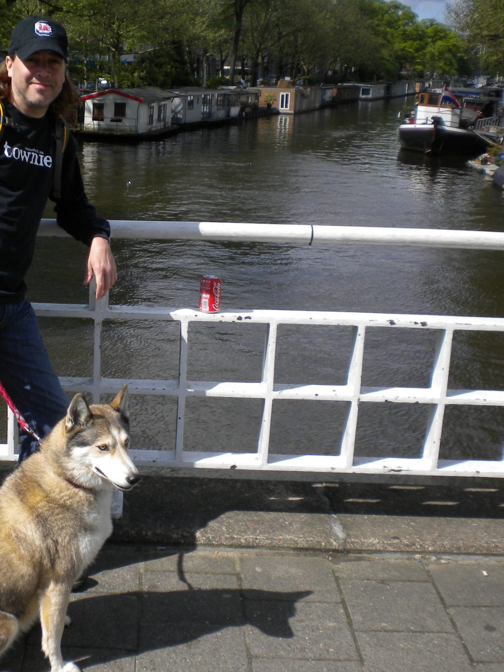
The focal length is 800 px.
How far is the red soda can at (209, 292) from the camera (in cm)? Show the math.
Edges: (211, 276), (209, 313)
True size ≈ 16.5 cm
Apparent size = √((211 - 209)² + (313 - 276)²) = 37 px
Depth = focal length · true size / apparent size = 800 · 16.5 / 37 = 356.8 cm
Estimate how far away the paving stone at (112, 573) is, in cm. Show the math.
Edges: (88, 570), (141, 570)
True size ≈ 22.6 cm
Apparent size = 141 - 88 = 53 px
Depth = focal length · true size / apparent size = 800 · 22.6 / 53 = 341.1 cm
